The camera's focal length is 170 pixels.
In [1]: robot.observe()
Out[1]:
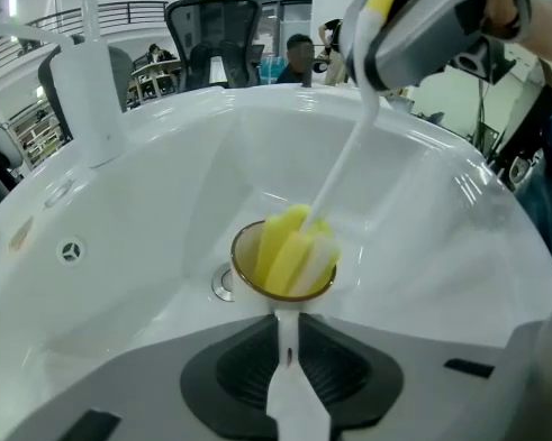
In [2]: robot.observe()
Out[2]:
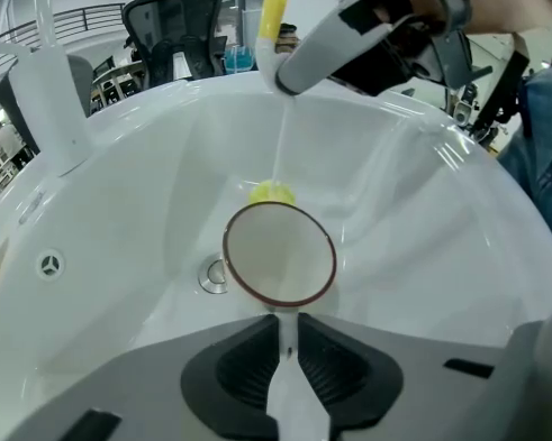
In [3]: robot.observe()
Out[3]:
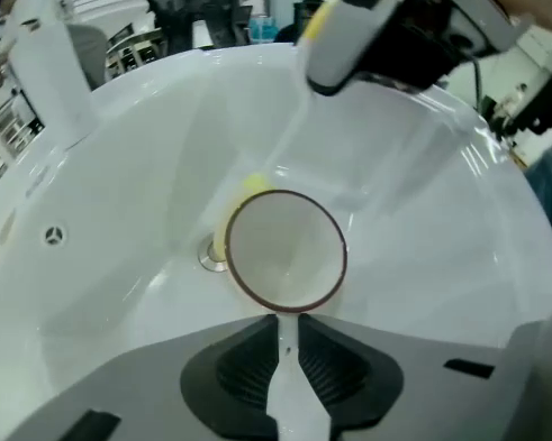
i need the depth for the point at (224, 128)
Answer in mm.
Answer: about 244 mm
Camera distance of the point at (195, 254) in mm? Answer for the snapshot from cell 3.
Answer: about 209 mm
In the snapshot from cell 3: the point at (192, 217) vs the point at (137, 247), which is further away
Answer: the point at (192, 217)
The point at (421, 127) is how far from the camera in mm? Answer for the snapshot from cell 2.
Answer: about 157 mm
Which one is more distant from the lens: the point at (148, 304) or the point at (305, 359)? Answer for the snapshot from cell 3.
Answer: the point at (148, 304)
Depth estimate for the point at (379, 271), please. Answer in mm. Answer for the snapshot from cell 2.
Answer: about 164 mm
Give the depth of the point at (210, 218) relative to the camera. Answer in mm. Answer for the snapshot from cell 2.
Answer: about 255 mm
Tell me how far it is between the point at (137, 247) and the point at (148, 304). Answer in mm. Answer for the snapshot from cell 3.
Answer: about 69 mm
